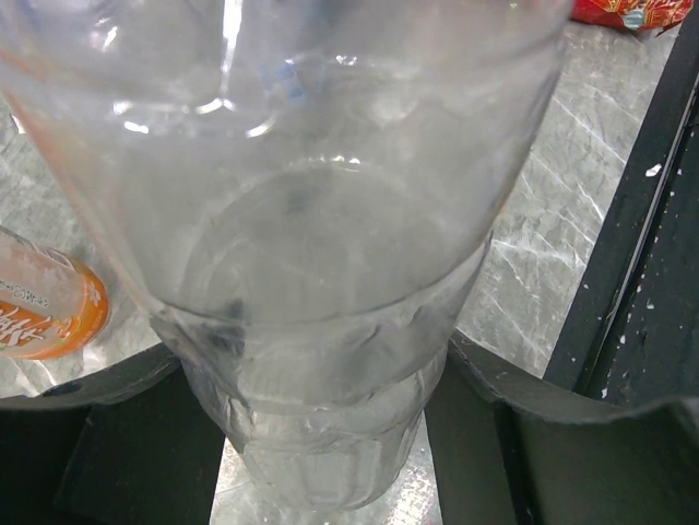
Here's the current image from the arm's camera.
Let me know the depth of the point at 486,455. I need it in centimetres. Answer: 7.4
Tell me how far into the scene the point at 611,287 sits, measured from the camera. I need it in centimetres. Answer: 29.6
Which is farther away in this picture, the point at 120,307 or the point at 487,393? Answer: point at 120,307
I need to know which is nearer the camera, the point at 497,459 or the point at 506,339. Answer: point at 497,459
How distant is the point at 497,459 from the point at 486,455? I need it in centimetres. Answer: 0.5
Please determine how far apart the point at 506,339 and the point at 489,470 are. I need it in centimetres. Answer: 22.3
